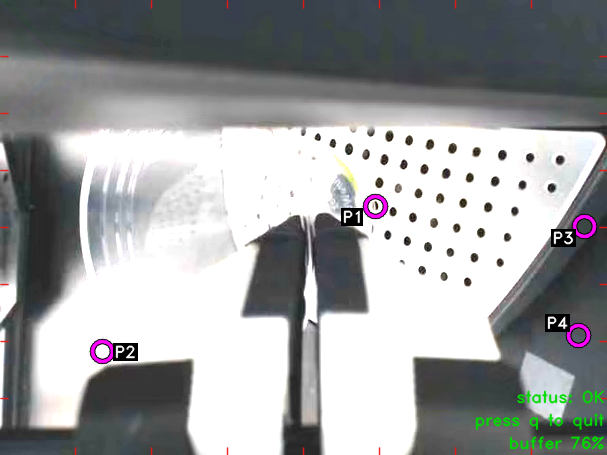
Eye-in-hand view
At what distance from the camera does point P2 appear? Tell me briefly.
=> That's 0.47 m.
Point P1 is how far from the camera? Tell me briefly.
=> I'd say 0.23 m.
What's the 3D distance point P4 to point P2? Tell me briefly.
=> 0.37 m or so.
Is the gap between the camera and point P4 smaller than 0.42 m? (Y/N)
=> Y
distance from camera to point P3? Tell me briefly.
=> Roughly 0.18 m.
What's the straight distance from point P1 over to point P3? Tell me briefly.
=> About 0.07 m, straight-line.
